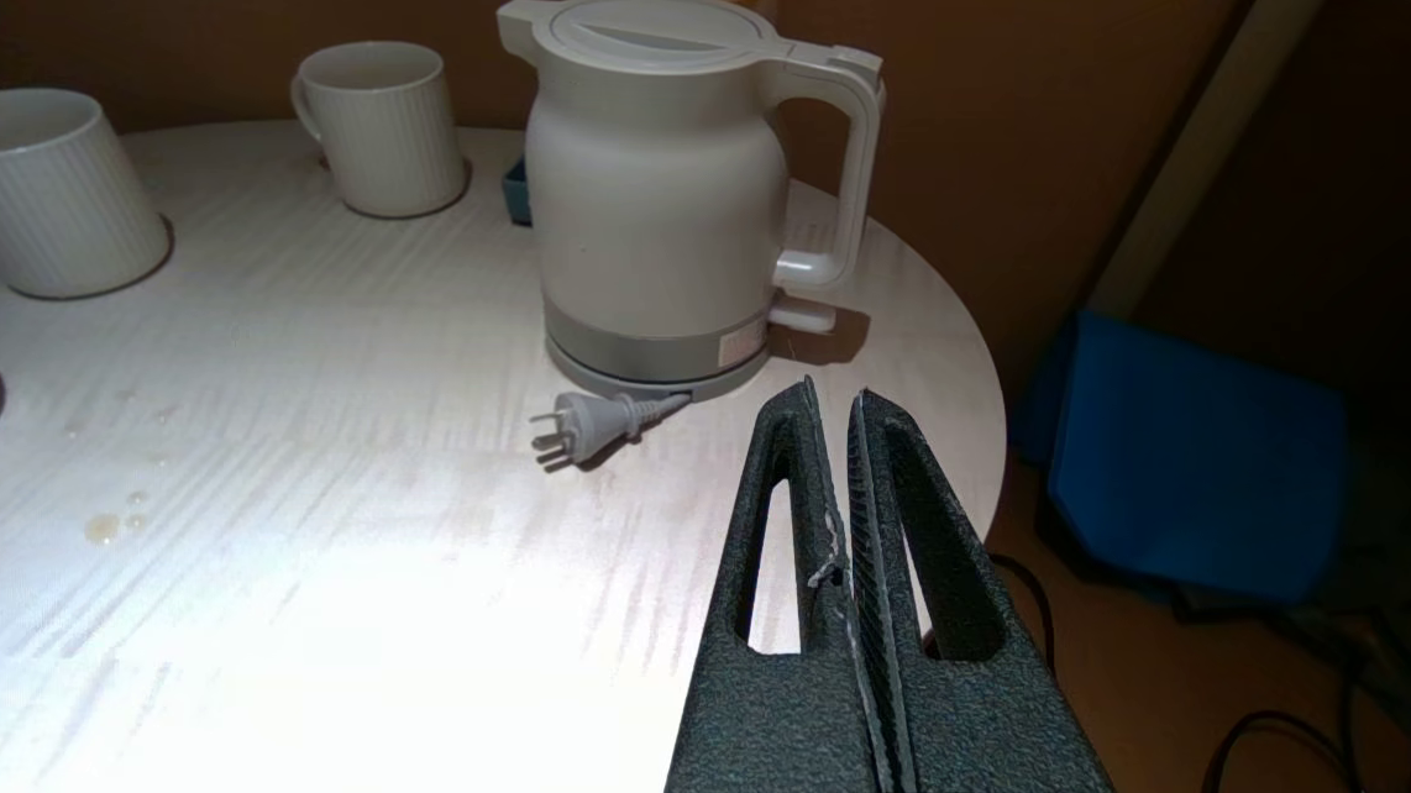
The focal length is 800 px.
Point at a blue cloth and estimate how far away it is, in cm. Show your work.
Location: (1186, 441)
Endpoints: (1146, 575), (1216, 355)
Size in pixels = √((1216 - 1146)² + (575 - 355)²) = 231 px
Actual size ≈ 22.4 cm
Depth = focal length · actual size / size in pixels = 800 · 22.4 / 231 = 77.6 cm
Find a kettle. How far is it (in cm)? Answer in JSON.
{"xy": [670, 71], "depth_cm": 33.0}
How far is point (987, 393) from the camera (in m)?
0.461
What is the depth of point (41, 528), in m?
0.376
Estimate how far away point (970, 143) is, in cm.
72.0
